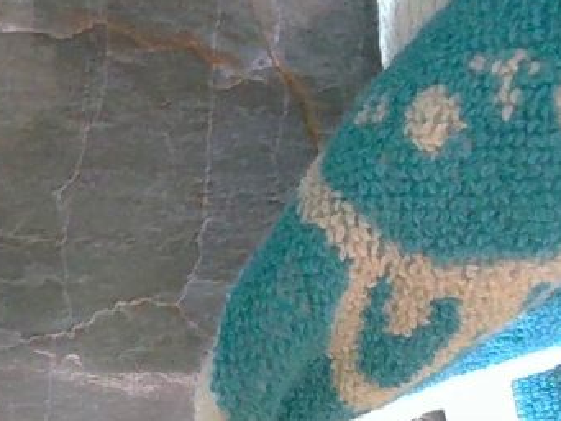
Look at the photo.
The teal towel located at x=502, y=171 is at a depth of 8.0 centimeters.
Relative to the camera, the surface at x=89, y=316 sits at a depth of 10.7 centimeters.
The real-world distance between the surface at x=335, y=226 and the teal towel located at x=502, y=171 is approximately 2.1 centimeters.
